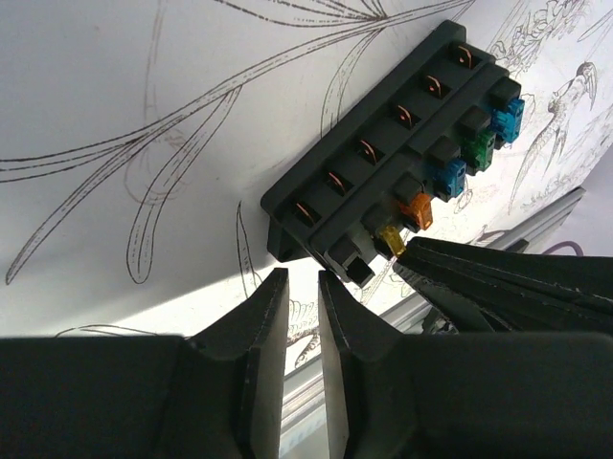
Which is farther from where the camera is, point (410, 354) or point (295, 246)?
point (295, 246)

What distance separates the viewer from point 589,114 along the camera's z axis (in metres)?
0.336

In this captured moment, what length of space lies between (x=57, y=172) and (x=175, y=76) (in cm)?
3.4

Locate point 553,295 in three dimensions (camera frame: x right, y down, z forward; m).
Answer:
(0.065, 0.017, 0.098)

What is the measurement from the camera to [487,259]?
11.5cm

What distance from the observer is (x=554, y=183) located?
1.374ft

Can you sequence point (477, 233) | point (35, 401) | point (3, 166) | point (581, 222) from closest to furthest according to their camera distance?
point (35, 401) → point (3, 166) → point (477, 233) → point (581, 222)

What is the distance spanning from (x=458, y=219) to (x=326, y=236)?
0.188 m

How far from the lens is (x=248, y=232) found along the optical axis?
0.135m

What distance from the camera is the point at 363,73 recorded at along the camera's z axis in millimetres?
123

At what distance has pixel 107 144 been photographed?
8.5 centimetres

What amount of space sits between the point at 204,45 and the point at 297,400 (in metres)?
0.272

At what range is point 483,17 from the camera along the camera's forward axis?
0.145 m

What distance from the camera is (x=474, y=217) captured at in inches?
11.80

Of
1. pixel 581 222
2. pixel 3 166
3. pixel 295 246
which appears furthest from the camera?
pixel 581 222

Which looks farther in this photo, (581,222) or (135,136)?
(581,222)

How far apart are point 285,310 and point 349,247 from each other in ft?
0.097

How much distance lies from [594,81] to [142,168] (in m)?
0.340

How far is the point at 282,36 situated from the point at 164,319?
0.101 meters

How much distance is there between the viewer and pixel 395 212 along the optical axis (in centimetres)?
13.5

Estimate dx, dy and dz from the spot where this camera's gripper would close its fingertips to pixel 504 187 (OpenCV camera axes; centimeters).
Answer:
(16.7, -5.3, 15.4)

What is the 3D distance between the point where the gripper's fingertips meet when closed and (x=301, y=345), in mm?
97

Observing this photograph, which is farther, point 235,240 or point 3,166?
point 235,240

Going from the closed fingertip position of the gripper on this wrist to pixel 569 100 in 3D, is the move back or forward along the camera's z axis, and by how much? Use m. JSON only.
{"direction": "forward", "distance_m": 0.125}

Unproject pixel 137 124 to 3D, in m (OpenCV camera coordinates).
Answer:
(-0.039, -0.025, 0.086)

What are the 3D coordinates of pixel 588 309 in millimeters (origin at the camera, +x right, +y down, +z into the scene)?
(69, 19, 92)

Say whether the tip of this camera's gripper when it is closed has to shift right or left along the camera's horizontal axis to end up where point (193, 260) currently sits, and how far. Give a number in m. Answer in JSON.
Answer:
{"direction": "left", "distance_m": 0.032}
